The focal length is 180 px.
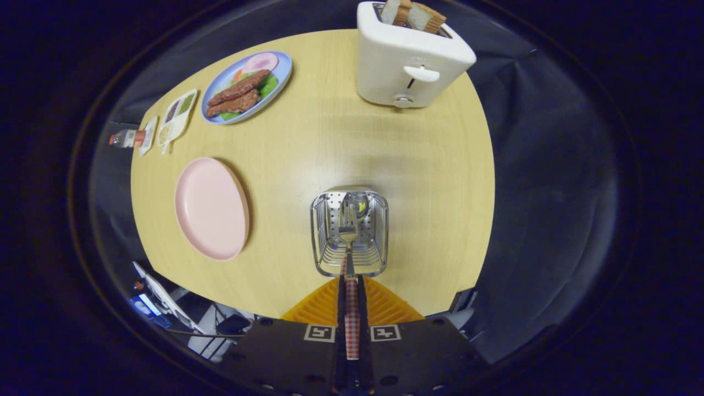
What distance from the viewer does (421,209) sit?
0.28 m

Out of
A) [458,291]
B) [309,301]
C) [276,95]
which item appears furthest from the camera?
[458,291]

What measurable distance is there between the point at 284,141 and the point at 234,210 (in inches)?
6.54

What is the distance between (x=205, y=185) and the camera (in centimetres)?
25.1

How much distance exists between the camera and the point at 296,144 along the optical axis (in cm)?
25.8

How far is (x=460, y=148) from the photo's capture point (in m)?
0.27

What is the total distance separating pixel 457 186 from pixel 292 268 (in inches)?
13.23

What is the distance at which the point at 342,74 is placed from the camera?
0.786ft

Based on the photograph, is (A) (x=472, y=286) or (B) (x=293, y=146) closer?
(B) (x=293, y=146)

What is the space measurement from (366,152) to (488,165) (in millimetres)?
251

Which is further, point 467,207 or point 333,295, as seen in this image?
point 467,207

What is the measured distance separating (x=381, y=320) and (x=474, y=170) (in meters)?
0.32

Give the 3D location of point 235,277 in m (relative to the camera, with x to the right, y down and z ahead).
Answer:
(-0.261, 0.185, 0.280)

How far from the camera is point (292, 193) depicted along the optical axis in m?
0.27

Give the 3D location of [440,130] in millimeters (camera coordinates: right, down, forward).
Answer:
(149, -148, 265)

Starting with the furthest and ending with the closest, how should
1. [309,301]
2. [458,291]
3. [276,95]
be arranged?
1. [458,291]
2. [276,95]
3. [309,301]

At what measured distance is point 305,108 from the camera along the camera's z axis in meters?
0.25

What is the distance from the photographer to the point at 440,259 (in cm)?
28.6

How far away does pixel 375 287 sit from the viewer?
0.12m

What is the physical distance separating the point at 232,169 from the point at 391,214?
0.29 meters

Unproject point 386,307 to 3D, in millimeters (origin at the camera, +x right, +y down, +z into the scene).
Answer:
(18, 72, 87)

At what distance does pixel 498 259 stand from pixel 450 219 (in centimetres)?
23.1

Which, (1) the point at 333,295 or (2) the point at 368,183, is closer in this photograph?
(1) the point at 333,295
